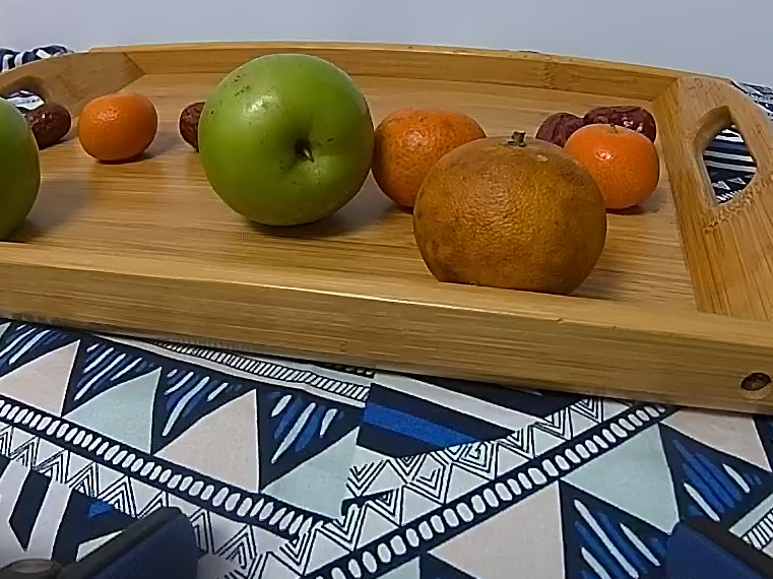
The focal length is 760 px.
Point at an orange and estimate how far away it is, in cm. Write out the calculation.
Location: (621, 157)
Edges: (593, 124), (645, 198)
Size in pixels = sqrt((645 - 593)^2 + (198 - 124)^2) = 90 px
Real size ≈ 3.2 cm
Depth = focal length * real size / size in pixels = 760 * 3.2 / 90 = 27.0 cm
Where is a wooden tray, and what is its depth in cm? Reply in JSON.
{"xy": [710, 318], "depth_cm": 17.6}
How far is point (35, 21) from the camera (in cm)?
58.5
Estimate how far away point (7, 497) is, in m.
0.163
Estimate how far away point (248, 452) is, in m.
0.178
